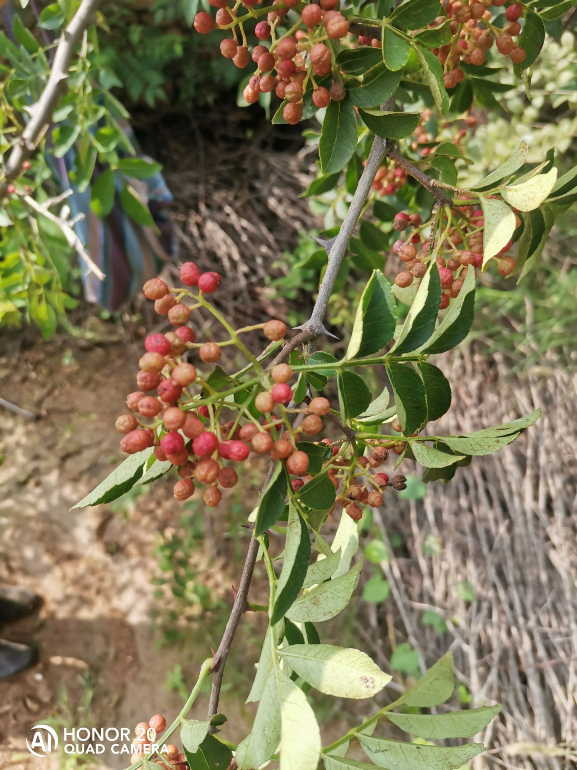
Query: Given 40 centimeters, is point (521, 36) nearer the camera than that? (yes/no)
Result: Yes
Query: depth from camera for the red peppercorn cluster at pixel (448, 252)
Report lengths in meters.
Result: 0.190 meters
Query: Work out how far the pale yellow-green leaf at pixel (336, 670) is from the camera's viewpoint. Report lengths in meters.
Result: 0.161 meters
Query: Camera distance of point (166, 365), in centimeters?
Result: 15.9 centimeters
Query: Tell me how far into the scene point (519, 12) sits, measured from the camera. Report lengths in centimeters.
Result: 21.1 centimeters
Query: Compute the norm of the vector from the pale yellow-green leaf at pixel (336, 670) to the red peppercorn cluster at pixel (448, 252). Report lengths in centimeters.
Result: 11.0 centimeters
